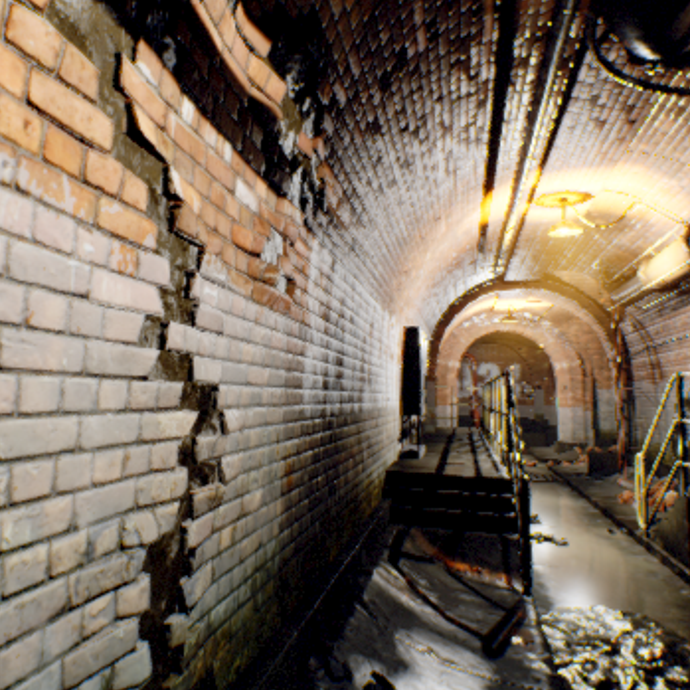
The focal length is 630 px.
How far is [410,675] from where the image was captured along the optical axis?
389cm

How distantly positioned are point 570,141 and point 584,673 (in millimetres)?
5335

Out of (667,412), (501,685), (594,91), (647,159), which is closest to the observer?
(501,685)

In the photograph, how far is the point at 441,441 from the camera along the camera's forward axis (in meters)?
13.4

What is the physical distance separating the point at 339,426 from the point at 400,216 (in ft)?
8.71

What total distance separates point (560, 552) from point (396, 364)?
307cm

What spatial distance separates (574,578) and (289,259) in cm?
570

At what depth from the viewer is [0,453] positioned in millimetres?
1195

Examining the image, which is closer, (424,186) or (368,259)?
(368,259)

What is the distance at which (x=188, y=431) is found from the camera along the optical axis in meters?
2.06

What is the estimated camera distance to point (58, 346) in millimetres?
1368

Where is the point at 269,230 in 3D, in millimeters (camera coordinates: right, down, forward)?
(-350, -518, 2800)

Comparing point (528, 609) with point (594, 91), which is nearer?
point (528, 609)

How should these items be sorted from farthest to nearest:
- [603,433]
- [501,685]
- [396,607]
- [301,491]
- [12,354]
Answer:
[603,433]
[396,607]
[501,685]
[301,491]
[12,354]

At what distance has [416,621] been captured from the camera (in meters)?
4.78

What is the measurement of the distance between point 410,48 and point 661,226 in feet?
23.2

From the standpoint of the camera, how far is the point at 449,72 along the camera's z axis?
493 centimetres

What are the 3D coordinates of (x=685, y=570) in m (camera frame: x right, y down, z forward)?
(3.54, 2.38, 7.56)

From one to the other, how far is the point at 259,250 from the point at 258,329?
1.20 feet

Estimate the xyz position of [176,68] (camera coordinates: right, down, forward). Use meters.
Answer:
(-0.52, -0.85, 1.84)

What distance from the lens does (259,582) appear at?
116 inches

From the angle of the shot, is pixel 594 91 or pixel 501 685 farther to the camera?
pixel 594 91

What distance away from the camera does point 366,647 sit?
391cm
